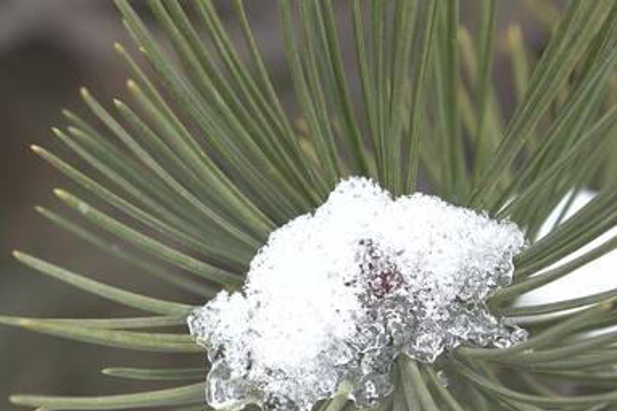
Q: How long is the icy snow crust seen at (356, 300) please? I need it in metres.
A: Approx. 0.043 metres.
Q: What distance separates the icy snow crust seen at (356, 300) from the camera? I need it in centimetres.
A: Approx. 19.5 centimetres.
